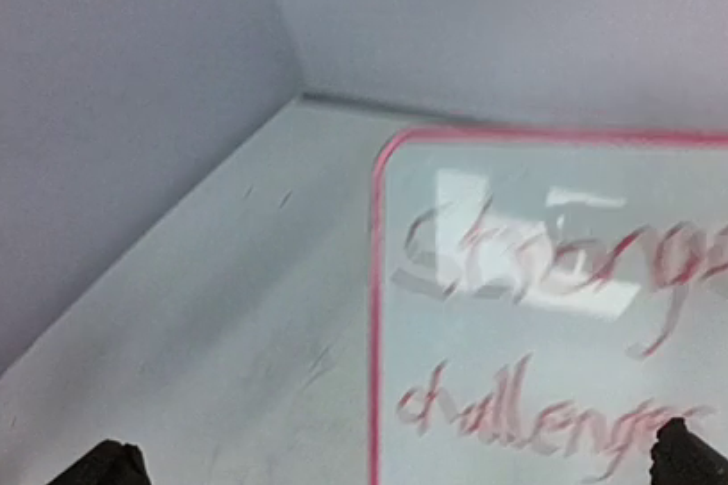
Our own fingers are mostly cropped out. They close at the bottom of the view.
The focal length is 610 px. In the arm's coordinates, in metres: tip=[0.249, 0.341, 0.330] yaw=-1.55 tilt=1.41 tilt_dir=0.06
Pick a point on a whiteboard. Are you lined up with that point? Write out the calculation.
Whiteboard: pixel (579, 287)
Going straight down, the gripper lands: below the image
Offset right in the image ≈ 0.057 m
Offset up in the image ≈ 0.145 m
Image right, in the arm's axes = (cos(yaw), sin(yaw)) = (cos(-1.55), sin(-1.55)) = (0.021, -1.000)
Image up, in the arm's axes = (-sin(yaw), cos(yaw)) = (1.000, 0.021)
Move = offset right * image right + offset up * image up = 0.057 * (0.021, -1.000) + 0.145 * (1.000, 0.021) = (0.146, -0.054) m
Goal = tip + move = (0.249, 0.341) + (0.146, -0.054) = (0.395, 0.287) m
Length of the move = sqrt(0.146^2 + (-0.054)^2) = 0.156 m
Lined up (within 0.02 m)? 0.156 >= 0.02, so no
